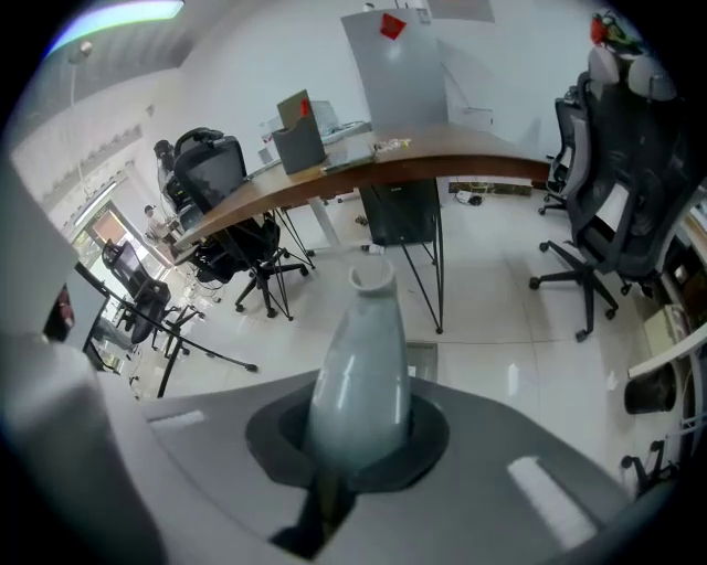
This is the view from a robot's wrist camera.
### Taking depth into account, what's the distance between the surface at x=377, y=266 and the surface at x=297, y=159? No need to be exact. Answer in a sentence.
Going straight from the surface at x=377, y=266 to the surface at x=297, y=159 covers 872 millimeters.

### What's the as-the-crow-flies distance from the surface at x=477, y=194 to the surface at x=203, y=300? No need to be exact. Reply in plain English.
Straight-line distance, the surface at x=477, y=194 to the surface at x=203, y=300: 3066 millimeters.

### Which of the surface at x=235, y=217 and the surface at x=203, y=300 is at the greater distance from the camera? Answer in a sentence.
Out of the surface at x=235, y=217 and the surface at x=203, y=300, the one further from the camera is the surface at x=203, y=300.

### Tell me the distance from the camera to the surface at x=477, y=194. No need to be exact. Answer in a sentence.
The z-distance from the camera to the surface at x=477, y=194 is 1294 millimeters.

